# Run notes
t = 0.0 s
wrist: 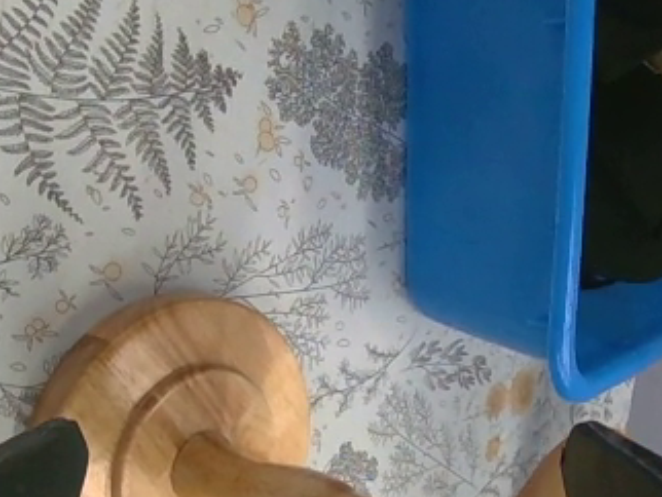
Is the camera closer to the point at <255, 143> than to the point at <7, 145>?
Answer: No.
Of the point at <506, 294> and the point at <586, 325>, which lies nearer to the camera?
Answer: The point at <506, 294>, I think.
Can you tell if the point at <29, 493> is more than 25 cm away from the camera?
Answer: No.
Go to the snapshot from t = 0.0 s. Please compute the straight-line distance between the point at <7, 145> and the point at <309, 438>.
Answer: My estimate is 21.3 cm.
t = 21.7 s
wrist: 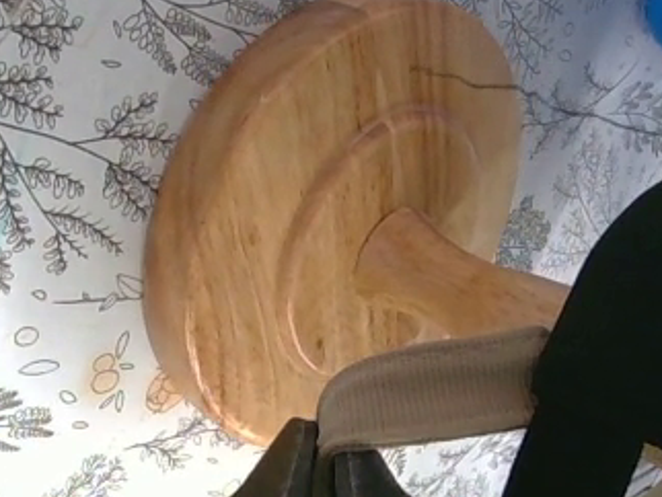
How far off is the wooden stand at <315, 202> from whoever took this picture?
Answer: Depth: 23.2 cm.
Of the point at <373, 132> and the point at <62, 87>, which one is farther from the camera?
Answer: That's the point at <373, 132>.
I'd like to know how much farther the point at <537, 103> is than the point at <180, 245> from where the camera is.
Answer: By about 13.0 cm.
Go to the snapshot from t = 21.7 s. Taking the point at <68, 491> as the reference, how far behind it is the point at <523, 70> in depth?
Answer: It's 8.6 cm deeper.
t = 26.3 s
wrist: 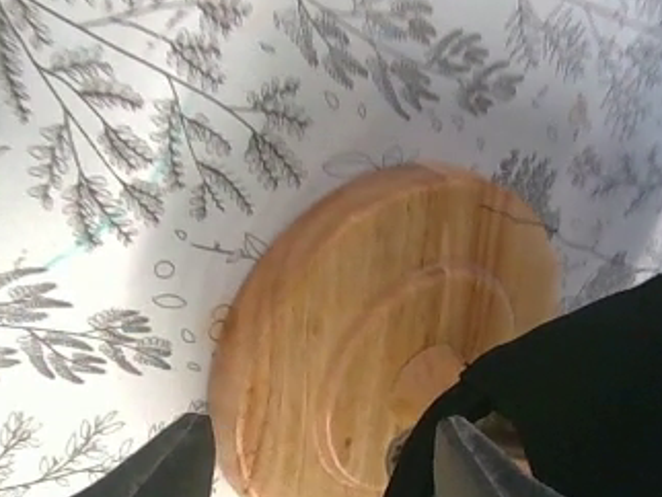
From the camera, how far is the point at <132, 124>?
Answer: The depth is 22.4 cm.
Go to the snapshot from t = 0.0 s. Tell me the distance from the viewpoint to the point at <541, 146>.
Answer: 40.3 cm.
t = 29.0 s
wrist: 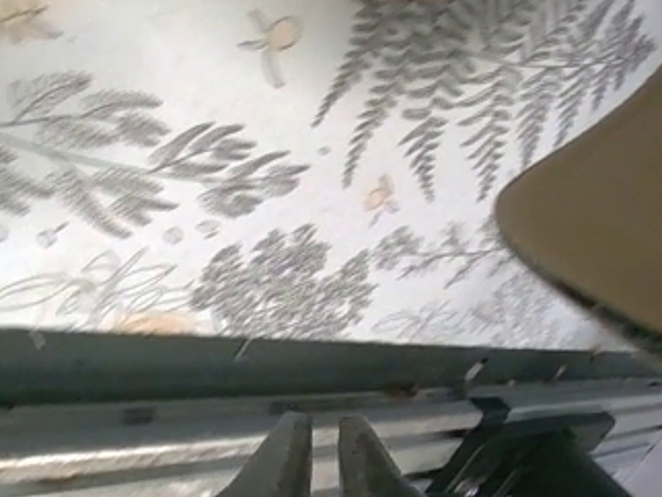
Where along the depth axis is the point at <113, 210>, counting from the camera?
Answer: The camera is 19.5 cm from the point at <113, 210>.
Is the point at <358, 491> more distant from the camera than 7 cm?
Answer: Yes.
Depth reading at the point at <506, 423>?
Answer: Looks like 43.3 cm.
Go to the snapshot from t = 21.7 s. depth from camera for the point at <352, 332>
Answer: Around 26.4 cm.
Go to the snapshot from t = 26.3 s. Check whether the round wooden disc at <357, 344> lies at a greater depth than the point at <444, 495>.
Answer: Yes.
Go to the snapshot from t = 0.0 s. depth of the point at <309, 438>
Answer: 42.4 cm.
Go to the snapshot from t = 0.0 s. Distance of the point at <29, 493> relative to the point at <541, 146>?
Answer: Close to 33.2 cm.
